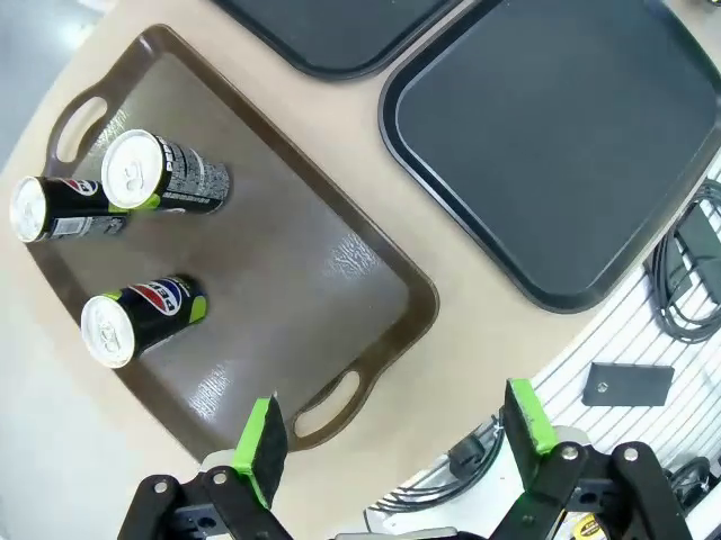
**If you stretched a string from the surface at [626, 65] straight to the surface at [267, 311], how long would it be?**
41.2 cm.

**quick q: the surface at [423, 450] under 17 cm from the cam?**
No.

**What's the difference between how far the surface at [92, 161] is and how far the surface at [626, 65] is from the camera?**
5.9 cm.

